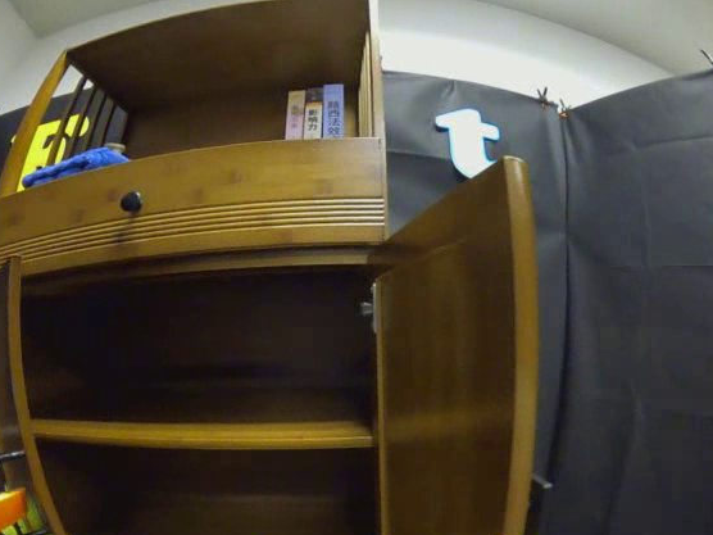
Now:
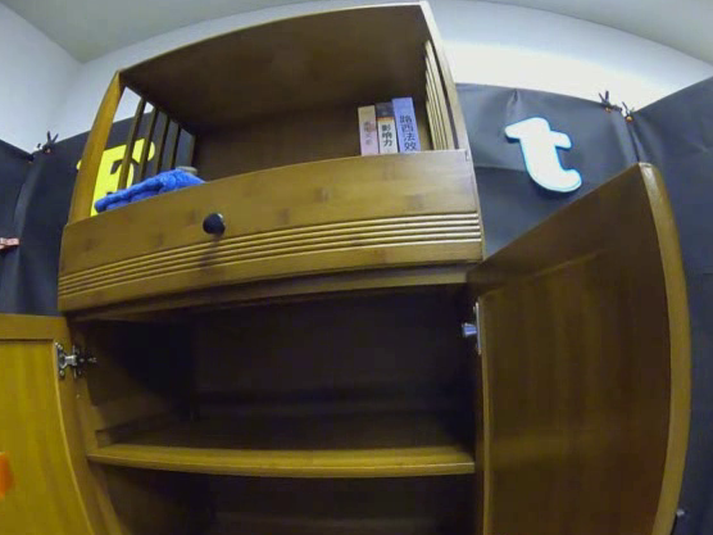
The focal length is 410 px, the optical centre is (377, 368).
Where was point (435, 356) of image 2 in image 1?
[338, 333]
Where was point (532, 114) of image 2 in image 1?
[466, 106]
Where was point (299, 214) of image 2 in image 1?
[213, 194]
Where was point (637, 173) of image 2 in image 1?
[502, 165]
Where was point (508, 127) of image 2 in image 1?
[439, 117]
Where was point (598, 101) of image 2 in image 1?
[535, 97]
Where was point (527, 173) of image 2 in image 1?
[451, 162]
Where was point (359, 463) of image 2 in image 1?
[261, 436]
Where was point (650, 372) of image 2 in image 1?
[502, 348]
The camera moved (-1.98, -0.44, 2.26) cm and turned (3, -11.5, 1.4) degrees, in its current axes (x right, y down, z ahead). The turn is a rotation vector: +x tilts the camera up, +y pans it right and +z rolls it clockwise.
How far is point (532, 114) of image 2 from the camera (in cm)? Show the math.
In image 1: (466, 106)
Lens distortion: too large to triangulate
Estimated depth ≈ 97.8 cm
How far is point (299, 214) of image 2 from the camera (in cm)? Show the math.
In image 1: (213, 194)
Lens distortion: too large to triangulate
Estimated depth ≈ 41.4 cm
